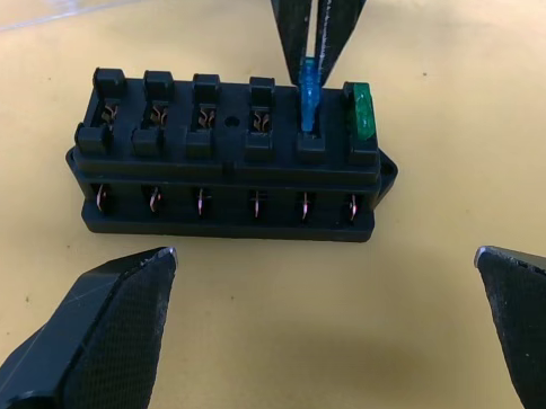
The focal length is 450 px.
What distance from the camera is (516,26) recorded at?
21.1 centimetres

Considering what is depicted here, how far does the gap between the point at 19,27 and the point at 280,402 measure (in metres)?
0.184

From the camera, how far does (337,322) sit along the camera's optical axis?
0.126m

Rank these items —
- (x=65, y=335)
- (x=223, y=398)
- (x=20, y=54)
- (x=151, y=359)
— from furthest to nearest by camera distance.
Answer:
(x=20, y=54) > (x=223, y=398) > (x=151, y=359) > (x=65, y=335)

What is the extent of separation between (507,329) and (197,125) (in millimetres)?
99

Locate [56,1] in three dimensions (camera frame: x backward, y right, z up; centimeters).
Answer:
(-20.2, -9.5, 8.9)

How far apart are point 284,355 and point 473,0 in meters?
0.198

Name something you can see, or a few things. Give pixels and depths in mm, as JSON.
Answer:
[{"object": "black fuse box", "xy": [228, 170], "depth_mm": 128}, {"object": "green fuse", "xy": [361, 109], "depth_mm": 129}]

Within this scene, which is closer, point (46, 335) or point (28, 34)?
point (46, 335)

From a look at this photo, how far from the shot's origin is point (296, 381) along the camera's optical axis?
11.7 cm

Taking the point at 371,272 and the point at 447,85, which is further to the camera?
the point at 447,85

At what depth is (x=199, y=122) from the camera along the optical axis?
0.138 metres

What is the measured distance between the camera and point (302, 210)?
0.442ft

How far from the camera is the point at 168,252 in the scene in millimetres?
98

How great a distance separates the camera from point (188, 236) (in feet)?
0.470

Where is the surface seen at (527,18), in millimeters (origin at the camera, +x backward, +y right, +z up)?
(-216, 124, 90)

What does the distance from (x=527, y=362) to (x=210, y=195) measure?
9.1 centimetres

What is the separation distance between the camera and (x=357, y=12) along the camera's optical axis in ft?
0.374
